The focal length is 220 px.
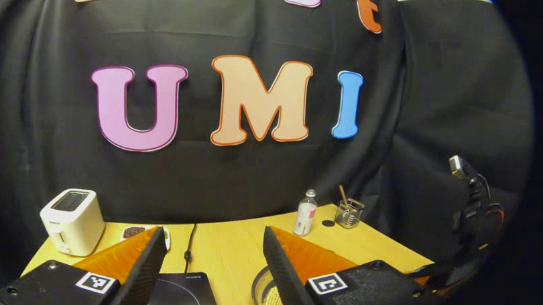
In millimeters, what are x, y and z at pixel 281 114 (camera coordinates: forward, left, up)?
(663, -35, 131)

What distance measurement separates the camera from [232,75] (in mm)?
563

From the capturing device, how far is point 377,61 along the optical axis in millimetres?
801

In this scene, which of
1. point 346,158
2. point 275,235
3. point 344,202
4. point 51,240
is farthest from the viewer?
point 346,158

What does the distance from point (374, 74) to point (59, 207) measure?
1.234 meters

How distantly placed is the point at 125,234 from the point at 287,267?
643 millimetres

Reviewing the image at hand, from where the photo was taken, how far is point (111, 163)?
52.0 cm

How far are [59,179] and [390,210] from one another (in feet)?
4.788

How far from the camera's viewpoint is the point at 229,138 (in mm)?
622

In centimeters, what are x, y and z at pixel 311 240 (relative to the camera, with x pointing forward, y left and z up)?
(65.0, -14.8, -32.9)

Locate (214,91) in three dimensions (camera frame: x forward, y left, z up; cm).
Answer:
(57.4, 15.7, 19.9)

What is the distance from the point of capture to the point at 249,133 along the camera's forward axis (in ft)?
2.125

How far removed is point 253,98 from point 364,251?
655 millimetres

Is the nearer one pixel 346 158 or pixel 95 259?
pixel 95 259

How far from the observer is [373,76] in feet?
2.645

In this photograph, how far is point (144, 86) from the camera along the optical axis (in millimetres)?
496

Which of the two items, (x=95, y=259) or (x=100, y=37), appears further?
(x=100, y=37)

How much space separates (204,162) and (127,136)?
0.831ft

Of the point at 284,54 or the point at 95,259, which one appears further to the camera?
the point at 284,54

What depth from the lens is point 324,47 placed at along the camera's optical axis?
0.669 meters

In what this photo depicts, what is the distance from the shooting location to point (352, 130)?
81.6 cm

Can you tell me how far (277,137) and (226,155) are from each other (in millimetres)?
175

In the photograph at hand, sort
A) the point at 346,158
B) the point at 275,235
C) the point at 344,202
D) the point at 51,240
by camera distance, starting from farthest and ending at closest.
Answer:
the point at 346,158 → the point at 344,202 → the point at 51,240 → the point at 275,235
